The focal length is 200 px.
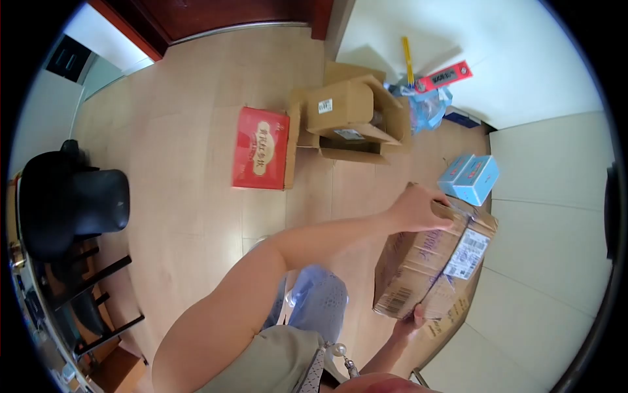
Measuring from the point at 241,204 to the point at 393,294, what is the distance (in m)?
0.71

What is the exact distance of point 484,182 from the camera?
2.191ft

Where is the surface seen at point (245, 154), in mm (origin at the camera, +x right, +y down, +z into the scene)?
(-201, -167, 557)

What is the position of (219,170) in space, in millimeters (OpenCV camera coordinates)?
(-428, -185, 830)

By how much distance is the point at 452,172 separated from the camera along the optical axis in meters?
0.83

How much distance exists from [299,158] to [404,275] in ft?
2.15

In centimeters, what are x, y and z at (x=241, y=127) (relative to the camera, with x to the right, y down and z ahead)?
(-21.8, -25.2, 54.6)

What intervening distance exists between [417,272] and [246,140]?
560 mm

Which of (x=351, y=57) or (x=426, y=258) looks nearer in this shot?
(x=426, y=258)

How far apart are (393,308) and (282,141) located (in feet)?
1.87

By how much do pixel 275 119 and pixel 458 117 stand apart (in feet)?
3.17

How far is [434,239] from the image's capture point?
0.31 meters

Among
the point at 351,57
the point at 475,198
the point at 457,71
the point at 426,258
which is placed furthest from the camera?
the point at 475,198

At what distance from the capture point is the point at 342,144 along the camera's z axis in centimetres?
85.1

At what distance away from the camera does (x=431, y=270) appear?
0.33 metres

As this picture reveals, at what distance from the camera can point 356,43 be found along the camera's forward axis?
1.579 feet

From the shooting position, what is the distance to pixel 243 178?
562 millimetres

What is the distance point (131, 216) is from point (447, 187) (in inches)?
66.00

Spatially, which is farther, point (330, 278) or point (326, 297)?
point (330, 278)

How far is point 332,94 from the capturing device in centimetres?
56.3

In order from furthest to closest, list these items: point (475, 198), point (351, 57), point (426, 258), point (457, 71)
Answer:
point (475, 198) > point (351, 57) > point (457, 71) > point (426, 258)

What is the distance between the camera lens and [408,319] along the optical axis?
1.234 ft
